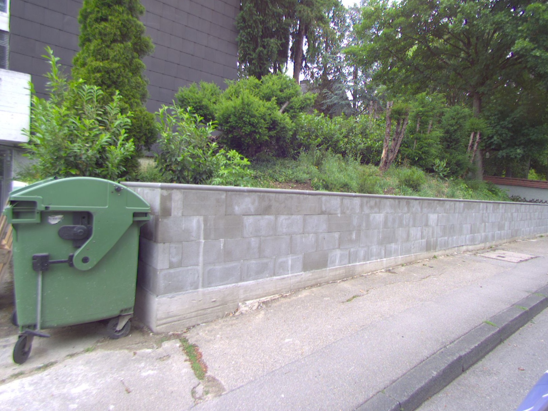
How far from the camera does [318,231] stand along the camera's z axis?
4776mm

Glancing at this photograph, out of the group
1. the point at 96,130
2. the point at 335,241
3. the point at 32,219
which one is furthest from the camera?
the point at 335,241

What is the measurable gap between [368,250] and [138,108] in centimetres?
409

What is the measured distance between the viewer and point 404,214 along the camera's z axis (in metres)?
6.18

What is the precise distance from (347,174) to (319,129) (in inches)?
83.1

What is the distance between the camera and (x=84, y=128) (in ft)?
15.7

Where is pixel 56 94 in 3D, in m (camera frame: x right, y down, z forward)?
(-2.72, -1.34, 4.34)

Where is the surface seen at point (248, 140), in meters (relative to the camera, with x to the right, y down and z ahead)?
(-0.47, -1.19, 6.49)

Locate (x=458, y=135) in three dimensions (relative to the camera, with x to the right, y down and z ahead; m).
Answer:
(7.06, -2.56, 12.94)

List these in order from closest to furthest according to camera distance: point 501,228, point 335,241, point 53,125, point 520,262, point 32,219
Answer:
point 32,219, point 53,125, point 335,241, point 520,262, point 501,228

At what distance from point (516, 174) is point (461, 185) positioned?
50.2ft

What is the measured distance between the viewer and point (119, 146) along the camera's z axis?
14.2ft

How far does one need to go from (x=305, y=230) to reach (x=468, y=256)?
4679 millimetres

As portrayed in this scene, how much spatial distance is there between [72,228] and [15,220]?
14.8 inches

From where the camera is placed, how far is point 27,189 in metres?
2.63

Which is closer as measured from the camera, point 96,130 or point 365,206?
point 96,130

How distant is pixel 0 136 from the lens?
6.80 m

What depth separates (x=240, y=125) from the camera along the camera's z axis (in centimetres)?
621

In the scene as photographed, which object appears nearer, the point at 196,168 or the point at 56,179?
the point at 56,179

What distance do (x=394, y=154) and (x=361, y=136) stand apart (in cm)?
134

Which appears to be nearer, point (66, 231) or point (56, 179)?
point (66, 231)

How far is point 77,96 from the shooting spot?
4.47 m

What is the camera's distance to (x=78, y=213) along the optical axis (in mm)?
2832
